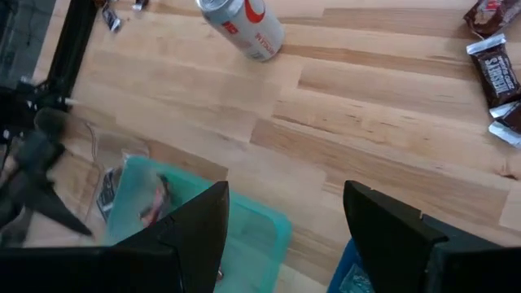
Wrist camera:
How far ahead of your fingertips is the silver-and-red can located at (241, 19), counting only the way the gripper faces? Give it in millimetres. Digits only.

221

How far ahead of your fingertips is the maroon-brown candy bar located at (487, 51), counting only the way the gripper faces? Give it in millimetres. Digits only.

182

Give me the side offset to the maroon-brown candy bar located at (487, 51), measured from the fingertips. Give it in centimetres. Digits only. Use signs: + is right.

21.0

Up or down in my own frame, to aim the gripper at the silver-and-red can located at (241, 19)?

up

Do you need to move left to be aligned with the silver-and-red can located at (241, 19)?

Yes

